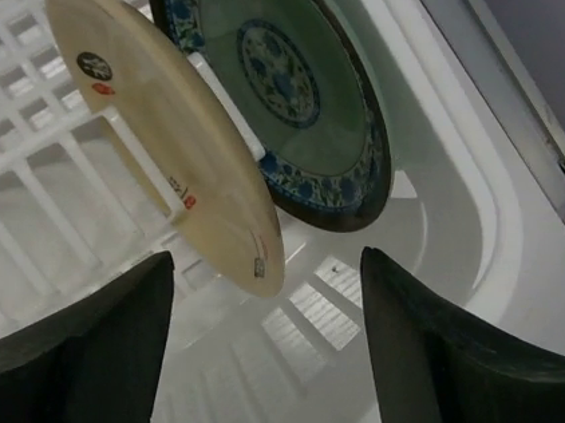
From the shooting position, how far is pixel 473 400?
0.064m

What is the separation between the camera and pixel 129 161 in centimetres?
28.8

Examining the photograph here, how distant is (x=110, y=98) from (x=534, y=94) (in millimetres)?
293

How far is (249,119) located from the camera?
0.275 metres

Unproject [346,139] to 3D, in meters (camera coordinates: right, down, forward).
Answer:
(0.027, -0.030, 0.221)

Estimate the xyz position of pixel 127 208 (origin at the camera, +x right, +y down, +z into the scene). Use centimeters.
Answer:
(-8.7, -0.2, 29.7)

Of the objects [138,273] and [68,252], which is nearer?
[138,273]

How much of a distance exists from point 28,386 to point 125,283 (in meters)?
0.052

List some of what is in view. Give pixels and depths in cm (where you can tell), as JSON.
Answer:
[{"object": "teal patterned plate", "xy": [283, 70], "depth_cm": 22.6}, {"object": "tilted cream plate", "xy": [169, 137]}]

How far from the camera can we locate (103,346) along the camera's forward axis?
0.307 ft

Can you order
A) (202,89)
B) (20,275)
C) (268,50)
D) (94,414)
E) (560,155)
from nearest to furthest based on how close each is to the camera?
(94,414), (202,89), (268,50), (20,275), (560,155)

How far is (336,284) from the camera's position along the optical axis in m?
0.268

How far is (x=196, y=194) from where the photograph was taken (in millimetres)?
258

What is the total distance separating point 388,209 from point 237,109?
0.316 feet

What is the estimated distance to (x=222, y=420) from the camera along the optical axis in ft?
0.781

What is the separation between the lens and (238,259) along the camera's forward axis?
24.4 cm

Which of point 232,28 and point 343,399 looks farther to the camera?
point 232,28

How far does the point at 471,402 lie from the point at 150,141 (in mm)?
223
